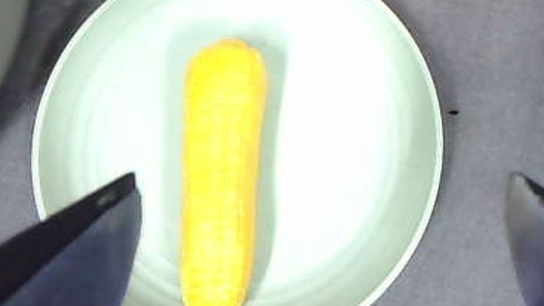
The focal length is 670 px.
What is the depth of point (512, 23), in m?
0.366
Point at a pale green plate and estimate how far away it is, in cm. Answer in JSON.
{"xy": [350, 159], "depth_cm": 34.5}
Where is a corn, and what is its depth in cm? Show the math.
Position in the image: (226, 88)
Endpoints: (185, 184), (256, 188)
Apparent size = sqrt((256 - 185)^2 + (188 - 184)^2) = 71 px
Actual size: about 3.4 cm
Distance from the camera = focal length * actual size / apparent size = 670 * 3.4 / 71 = 32.1 cm
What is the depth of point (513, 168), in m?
0.346
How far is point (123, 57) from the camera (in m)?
0.355
